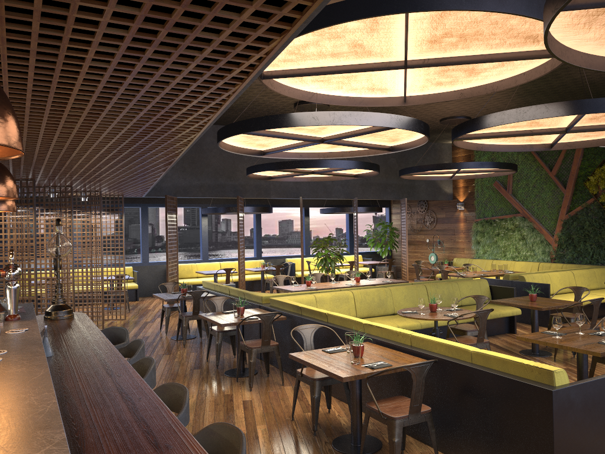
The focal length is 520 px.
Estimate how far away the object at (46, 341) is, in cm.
344.9
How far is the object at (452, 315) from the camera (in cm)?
663.2
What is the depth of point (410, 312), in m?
6.936
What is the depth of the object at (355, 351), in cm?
439.4
